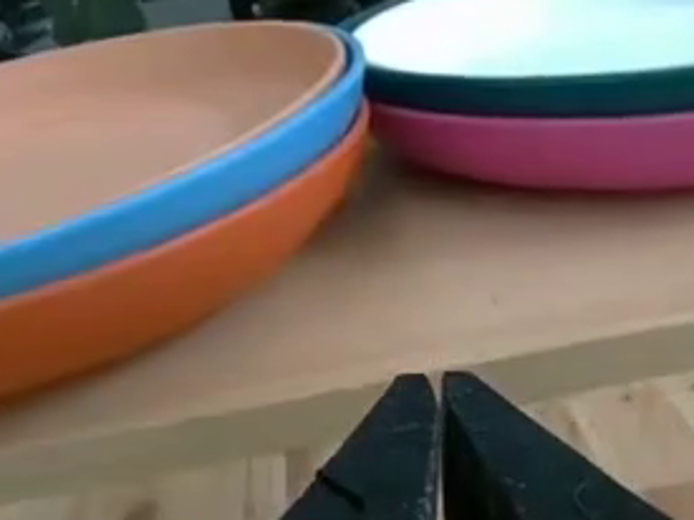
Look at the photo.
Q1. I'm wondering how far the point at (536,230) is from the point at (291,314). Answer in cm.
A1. ~6.5 centimetres

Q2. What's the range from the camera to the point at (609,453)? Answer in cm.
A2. ~34.3 centimetres

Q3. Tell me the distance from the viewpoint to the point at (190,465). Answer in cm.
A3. ~15.3 centimetres

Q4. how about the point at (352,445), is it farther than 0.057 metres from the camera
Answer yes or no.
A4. yes

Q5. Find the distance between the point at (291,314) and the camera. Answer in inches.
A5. ~7.1 inches

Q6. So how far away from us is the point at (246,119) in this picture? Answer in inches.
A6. ~10.0 inches

